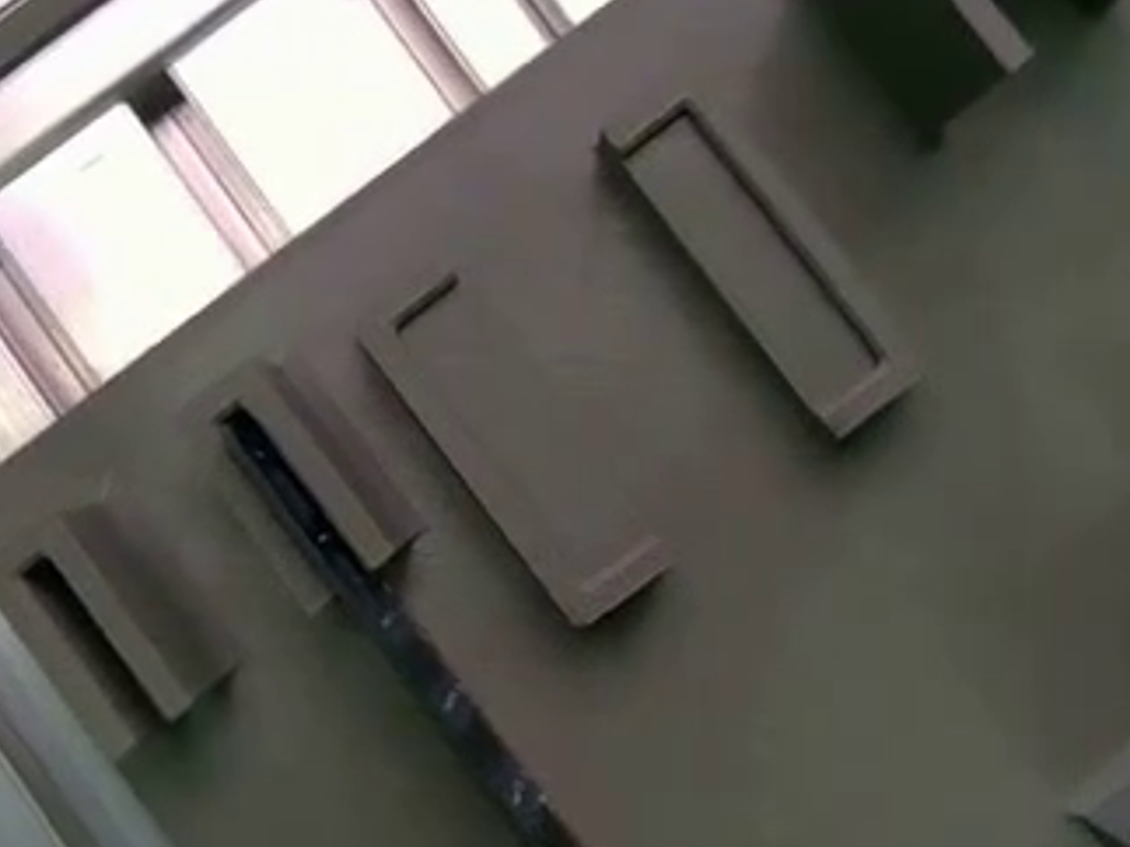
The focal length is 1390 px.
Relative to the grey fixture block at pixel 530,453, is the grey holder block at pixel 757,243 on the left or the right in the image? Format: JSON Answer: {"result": "right"}
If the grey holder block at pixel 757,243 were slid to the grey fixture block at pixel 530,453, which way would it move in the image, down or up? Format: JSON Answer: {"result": "down"}
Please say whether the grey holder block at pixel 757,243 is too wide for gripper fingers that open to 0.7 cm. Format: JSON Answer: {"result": true}
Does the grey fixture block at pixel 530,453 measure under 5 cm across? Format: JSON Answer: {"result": true}
